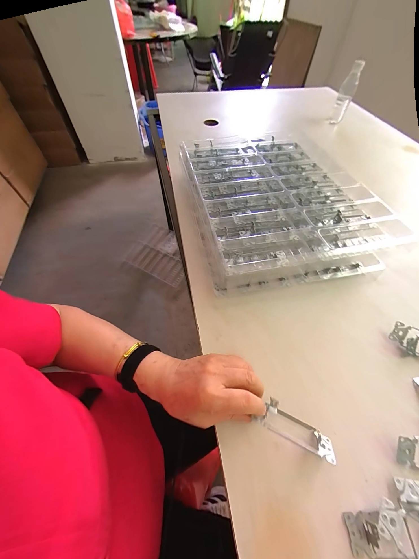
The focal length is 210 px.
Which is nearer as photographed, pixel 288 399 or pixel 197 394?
pixel 197 394

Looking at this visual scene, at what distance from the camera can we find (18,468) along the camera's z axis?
151mm

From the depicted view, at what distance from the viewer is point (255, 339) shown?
1.130 feet

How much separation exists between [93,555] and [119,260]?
130.1 centimetres

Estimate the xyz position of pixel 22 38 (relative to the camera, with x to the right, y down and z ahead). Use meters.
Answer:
(-1.100, -1.413, 1.230)

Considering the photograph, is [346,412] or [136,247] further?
[136,247]

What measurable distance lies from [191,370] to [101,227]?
159.3cm

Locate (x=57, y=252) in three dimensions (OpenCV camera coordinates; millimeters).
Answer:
(-1003, -176, 1378)

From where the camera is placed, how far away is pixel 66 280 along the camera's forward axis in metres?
1.284

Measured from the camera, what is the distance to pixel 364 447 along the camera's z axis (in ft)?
0.881

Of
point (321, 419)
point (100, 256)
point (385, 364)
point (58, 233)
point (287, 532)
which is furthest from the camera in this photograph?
point (58, 233)

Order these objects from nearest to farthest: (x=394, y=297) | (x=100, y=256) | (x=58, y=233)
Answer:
(x=394, y=297), (x=100, y=256), (x=58, y=233)

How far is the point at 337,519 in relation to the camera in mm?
232

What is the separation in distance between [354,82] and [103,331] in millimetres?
1065

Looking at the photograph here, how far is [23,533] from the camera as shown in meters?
0.139

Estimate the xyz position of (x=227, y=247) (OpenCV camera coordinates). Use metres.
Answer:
(0.030, -0.055, 0.356)

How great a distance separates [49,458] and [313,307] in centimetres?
38.9

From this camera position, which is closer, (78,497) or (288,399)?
(78,497)

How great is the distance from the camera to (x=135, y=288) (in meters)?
1.252

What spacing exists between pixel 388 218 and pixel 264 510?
0.465 meters

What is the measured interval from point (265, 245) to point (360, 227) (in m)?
0.185

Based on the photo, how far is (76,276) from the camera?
4.260ft

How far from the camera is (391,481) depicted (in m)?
0.249
